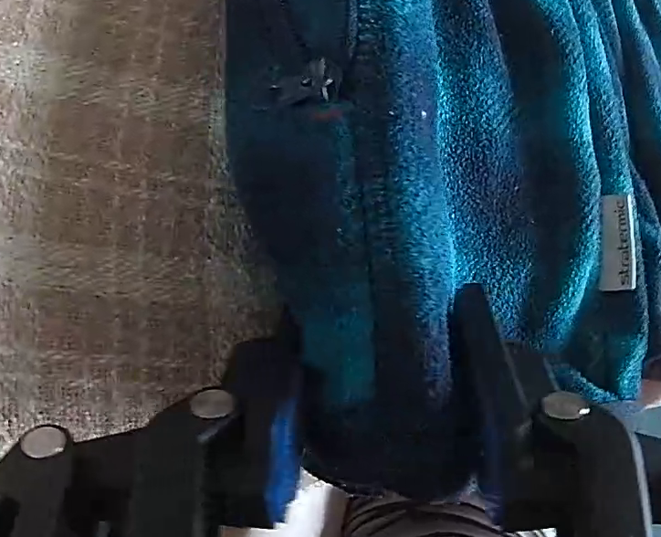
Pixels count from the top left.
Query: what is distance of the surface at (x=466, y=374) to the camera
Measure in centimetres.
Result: 9.2 cm, roughly.
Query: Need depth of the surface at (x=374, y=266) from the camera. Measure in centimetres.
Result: That's 9.9 cm.
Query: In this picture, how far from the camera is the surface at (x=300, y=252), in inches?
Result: Around 4.1 in.
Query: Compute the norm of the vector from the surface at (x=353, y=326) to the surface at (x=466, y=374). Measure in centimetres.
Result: That's roughly 2.1 cm.
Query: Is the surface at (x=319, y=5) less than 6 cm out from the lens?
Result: nope
